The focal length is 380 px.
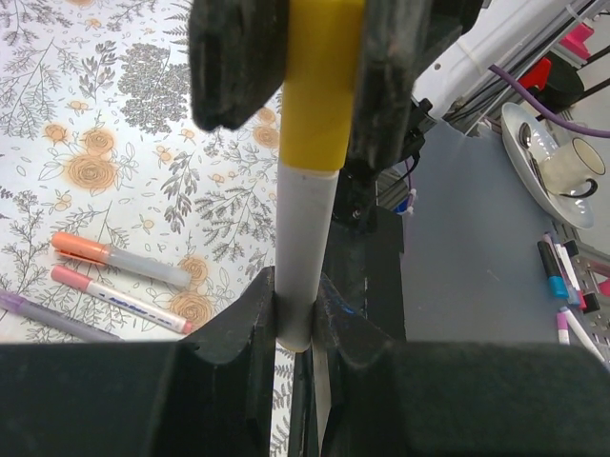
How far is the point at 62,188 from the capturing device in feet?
1.14

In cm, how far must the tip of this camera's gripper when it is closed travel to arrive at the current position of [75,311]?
24.3

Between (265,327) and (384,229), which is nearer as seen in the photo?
(265,327)

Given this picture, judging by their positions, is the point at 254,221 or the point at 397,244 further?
the point at 397,244

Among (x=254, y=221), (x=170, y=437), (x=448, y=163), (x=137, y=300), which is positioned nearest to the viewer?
(x=170, y=437)

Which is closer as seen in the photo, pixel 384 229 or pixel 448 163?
pixel 384 229

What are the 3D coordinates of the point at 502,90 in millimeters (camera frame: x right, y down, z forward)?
(387, -266, 698)

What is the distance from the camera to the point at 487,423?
0.03 meters

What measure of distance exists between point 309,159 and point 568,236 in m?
0.84

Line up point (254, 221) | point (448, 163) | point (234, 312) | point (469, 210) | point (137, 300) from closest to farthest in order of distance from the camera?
point (234, 312), point (137, 300), point (254, 221), point (469, 210), point (448, 163)

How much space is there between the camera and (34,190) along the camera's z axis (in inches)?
13.22

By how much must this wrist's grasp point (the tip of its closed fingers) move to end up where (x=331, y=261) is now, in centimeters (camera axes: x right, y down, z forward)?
(4.1, 1.7, 29.4)

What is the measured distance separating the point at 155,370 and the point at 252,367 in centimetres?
3.3

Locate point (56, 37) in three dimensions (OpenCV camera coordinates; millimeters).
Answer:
(-280, -226, 429)

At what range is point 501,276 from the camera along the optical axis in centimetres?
57.6

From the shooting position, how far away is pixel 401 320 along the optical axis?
445 mm

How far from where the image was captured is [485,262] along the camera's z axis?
574 millimetres

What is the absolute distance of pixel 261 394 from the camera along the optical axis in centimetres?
7.8

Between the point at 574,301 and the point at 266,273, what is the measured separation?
672 mm

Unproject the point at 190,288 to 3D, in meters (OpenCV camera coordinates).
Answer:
(-0.102, 0.054, 0.355)

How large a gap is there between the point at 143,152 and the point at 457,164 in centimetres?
53.6

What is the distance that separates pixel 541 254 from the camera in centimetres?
64.9

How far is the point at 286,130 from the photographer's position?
7.8 cm

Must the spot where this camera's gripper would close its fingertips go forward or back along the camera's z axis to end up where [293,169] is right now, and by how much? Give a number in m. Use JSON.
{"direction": "back", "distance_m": 0.064}

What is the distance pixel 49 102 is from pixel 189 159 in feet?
0.49

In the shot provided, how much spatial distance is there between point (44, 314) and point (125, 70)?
0.31 m

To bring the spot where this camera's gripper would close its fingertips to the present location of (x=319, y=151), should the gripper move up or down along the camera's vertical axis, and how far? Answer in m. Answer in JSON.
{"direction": "up", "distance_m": 0.035}
